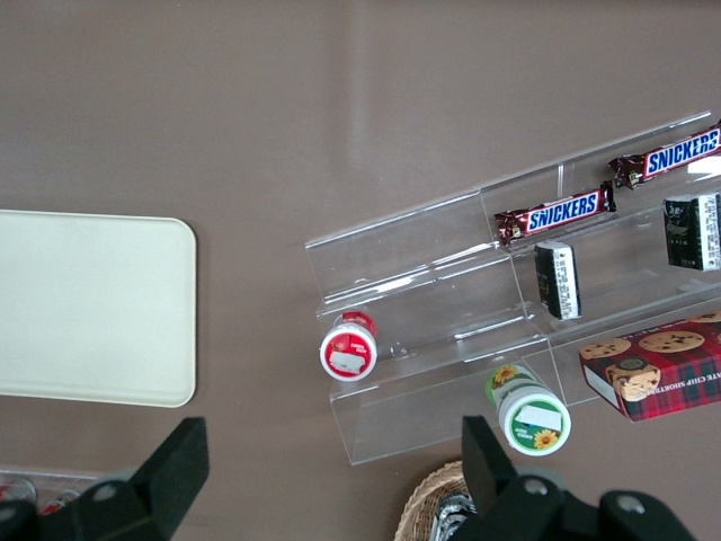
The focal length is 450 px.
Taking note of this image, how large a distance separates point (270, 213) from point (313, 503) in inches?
16.01

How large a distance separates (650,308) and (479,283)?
0.198 metres

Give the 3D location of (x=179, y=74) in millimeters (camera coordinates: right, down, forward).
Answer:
(-239, -245, 573)

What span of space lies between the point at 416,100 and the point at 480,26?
4.48 inches

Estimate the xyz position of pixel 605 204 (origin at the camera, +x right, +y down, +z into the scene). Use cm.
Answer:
(25.1, -6.6, 47.4)

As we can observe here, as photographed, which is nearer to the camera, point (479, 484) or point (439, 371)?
point (479, 484)

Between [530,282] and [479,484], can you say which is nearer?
[479,484]

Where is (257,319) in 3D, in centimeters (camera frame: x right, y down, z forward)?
(-14.8, 7.1, 60.2)

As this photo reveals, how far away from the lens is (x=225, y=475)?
2.077ft

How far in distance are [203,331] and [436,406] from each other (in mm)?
324

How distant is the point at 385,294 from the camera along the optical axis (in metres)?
0.580

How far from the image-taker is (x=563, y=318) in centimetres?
44.9

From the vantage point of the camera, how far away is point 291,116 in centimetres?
56.8

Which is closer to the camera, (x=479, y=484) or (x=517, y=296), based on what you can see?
(x=479, y=484)

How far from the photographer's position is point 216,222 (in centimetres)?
59.1

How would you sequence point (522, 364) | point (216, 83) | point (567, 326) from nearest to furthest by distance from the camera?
point (522, 364)
point (567, 326)
point (216, 83)

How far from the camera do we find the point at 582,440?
1.949 feet

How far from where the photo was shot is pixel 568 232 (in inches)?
21.67

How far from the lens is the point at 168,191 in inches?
23.28

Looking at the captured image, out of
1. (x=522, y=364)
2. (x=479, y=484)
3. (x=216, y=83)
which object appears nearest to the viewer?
(x=479, y=484)

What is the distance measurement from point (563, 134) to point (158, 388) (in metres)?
0.629

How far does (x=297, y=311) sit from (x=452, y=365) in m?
0.213

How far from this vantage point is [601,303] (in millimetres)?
561
